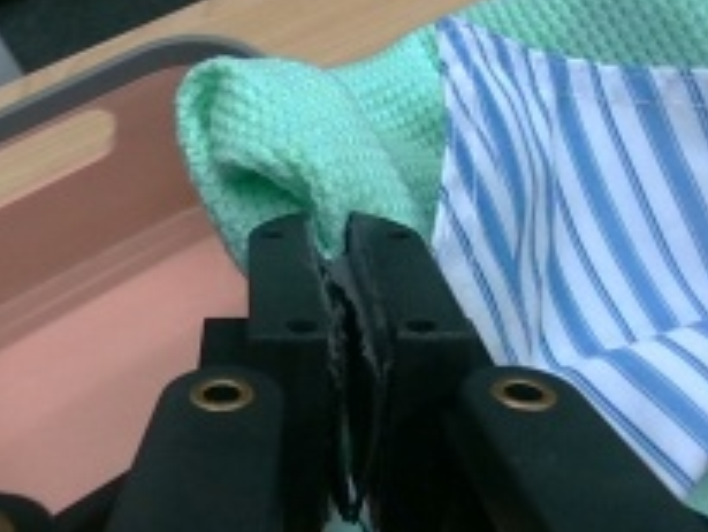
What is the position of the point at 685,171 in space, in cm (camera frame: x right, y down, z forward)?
(5.9, -1.7, 14.3)

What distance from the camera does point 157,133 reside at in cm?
31.5

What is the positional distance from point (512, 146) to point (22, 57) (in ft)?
5.29

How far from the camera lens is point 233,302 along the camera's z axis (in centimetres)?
31.8

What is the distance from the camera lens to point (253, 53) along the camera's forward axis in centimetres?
29.1

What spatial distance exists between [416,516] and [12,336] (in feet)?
0.87

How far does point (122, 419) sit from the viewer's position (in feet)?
0.93

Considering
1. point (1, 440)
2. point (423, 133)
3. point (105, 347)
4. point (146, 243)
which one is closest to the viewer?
point (423, 133)

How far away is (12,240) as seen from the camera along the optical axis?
0.30 m

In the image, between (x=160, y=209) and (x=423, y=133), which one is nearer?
(x=423, y=133)

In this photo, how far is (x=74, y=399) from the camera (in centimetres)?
28.8

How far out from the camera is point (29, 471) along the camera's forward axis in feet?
0.88

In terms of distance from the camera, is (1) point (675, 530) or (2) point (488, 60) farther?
(2) point (488, 60)

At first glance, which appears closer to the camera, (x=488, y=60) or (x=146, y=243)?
(x=488, y=60)

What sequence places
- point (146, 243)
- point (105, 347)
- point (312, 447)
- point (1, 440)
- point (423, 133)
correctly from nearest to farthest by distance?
point (312, 447), point (423, 133), point (1, 440), point (105, 347), point (146, 243)

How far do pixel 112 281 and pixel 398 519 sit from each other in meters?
0.26

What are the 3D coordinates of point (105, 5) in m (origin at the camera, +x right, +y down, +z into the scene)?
(-0.554, -0.579, 1.631)

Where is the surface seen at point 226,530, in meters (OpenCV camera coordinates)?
(-0.010, 0.020, 0.056)

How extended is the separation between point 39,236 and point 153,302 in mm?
56

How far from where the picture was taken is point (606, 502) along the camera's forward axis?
6.2 cm

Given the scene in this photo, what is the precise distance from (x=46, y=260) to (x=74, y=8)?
4.937 ft

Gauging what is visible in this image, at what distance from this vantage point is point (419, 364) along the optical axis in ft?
0.27
